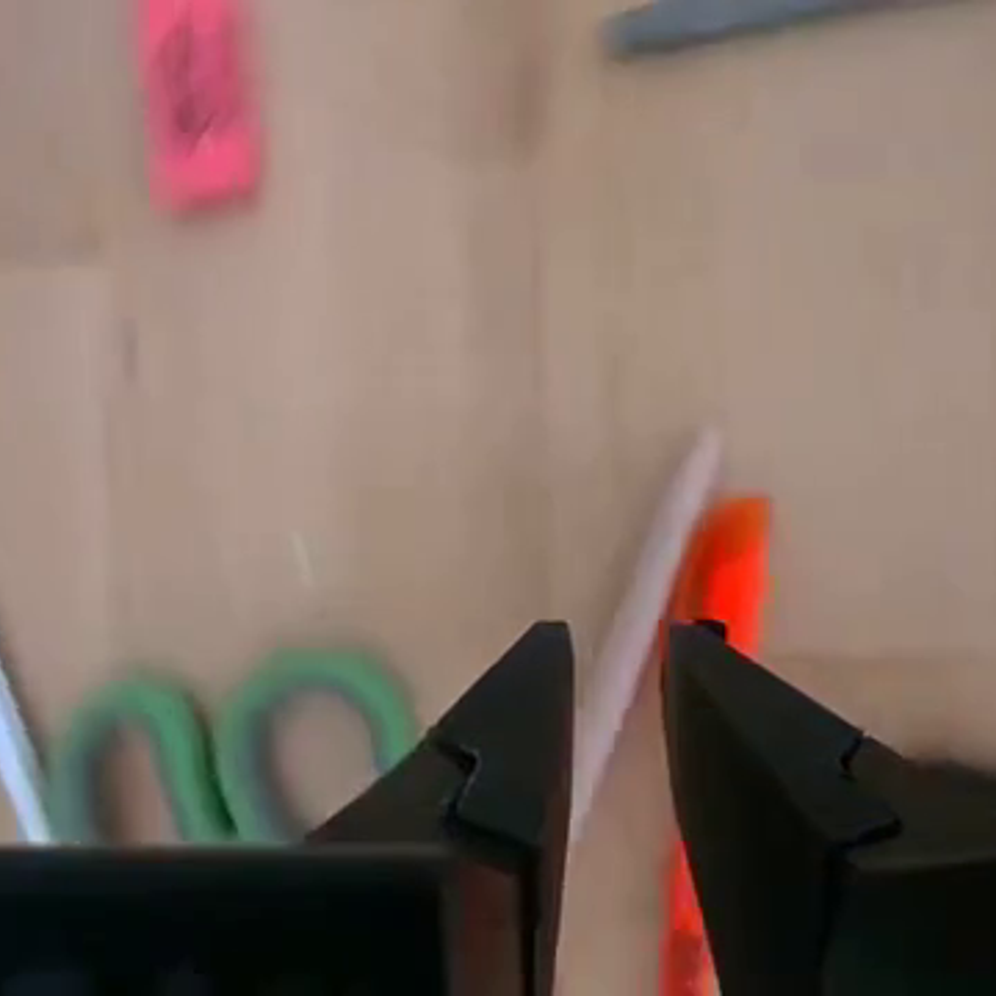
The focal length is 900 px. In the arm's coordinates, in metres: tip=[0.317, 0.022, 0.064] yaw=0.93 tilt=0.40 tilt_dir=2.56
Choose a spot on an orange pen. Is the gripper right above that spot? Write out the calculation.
Orange pen: at (723, 582)
Going straight down, the gripper lands at: (600, 612)
Error right in the image ≈ 0.024 m
Error up in the image ≈ 0.007 m
Image right, in the arm's axes = (cos(yaw), sin(yaw)) = (cos(0.93), sin(0.93)) = (0.598, 0.802)
Image up, in the arm's axes = (-sin(yaw), cos(yaw)) = (-0.802, 0.598)
Move = error right × image right + error up × image up = 0.024 × (0.598, 0.802) + 0.007 × (-0.802, 0.598) = (0.009, 0.023) m
Goal = tip + move = (0.317, 0.022) + (0.009, 0.023) = (0.326, 0.045) m
Length of the move = √(0.009² + 0.023²) = 0.025 m
Lined up (within 0.02 m)? 0.025 ≥ 0.02, so no
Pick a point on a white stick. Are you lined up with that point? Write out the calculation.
White stick: at (623, 651)
Going straight down, the gripper lands at: (600, 612)
Error right in the image ≈ 0.005 m
Error up in the image ≈ -0.008 m
Image right, in the arm's axes = (cos(yaw), sin(yaw)) = (cos(0.93), sin(0.93)) = (0.598, 0.802)
Image up, in the arm's axes = (-sin(yaw), cos(yaw)) = (-0.802, 0.598)
Move = error right × image right + error up × image up = 0.005 × (0.598, 0.802) + (-0.008) × (-0.802, 0.598) = (0.009, -0.001) m
Goal = tip + move = (0.317, 0.022) + (0.009, -0.001) = (0.326, 0.021) m
Length of the move = √(0.009² + (-0.001)²) = 0.009 m
Lined up (within 0.02 m)? 0.009 < 0.02, so yes
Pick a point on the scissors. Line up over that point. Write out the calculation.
Scissors: at (231, 803)
Going straight down, the gripper lands at: (600, 612)
Error right in the image ≈ -0.074 m
Error up in the image ≈ -0.039 m
Image right, in the arm's axes = (cos(yaw), sin(yaw)) = (cos(0.93), sin(0.93)) = (0.598, 0.802)
Image up, in the arm's axes = (-sin(yaw), cos(yaw)) = (-0.802, 0.598)
Move = error right × image right + error up × image up = -0.074 × (0.598, 0.802) + (-0.039) × (-0.802, 0.598) = (-0.013, -0.083) m
Goal = tip + move = (0.317, 0.022) + (-0.013, -0.083) = (0.304, -0.061) m
Length of the move = √((-0.013)² + (-0.083)²) = 0.084 m
Lined up before moving (within 0.02 m)? 0.084 ≥ 0.02, so no
